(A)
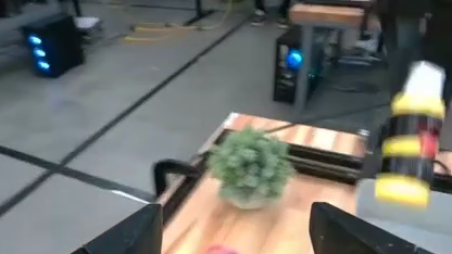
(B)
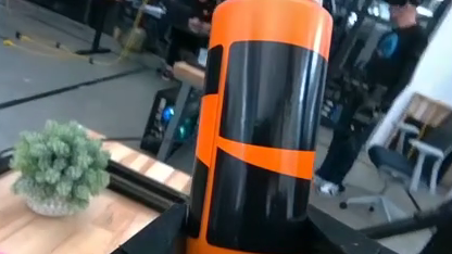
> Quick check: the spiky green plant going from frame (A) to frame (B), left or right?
Left.
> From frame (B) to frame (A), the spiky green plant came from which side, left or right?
Left.
